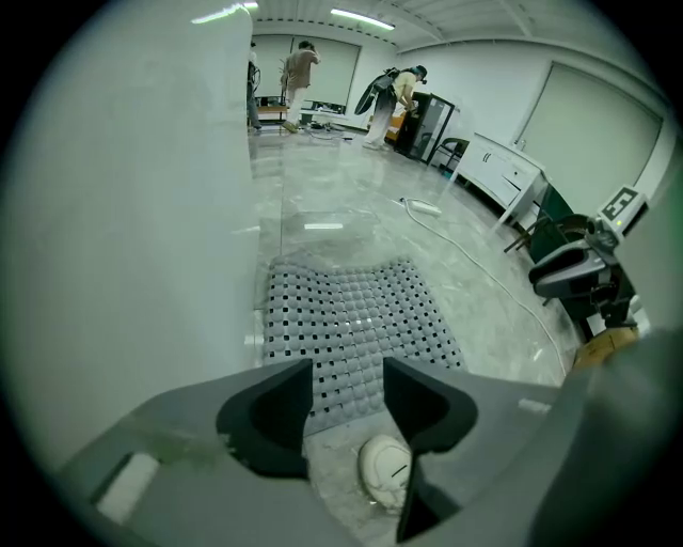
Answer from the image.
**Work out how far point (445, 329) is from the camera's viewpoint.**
The camera sees point (445, 329) at a depth of 33.9 centimeters.

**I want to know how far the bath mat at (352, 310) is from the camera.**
The bath mat at (352, 310) sits 37.7 centimeters from the camera.

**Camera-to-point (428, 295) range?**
Point (428, 295) sits 39.2 centimeters from the camera.

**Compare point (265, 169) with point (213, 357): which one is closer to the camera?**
Of point (265, 169) and point (213, 357), the lower depth value goes to point (213, 357).

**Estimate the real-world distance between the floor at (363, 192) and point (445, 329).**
The real-world distance between the floor at (363, 192) and point (445, 329) is approximately 76.3 centimeters.

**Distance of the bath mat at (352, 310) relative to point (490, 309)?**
The vector from point (490, 309) to the bath mat at (352, 310) has a length of 54.4 centimeters.

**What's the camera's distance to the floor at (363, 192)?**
The camera sees the floor at (363, 192) at a depth of 81.5 centimeters.

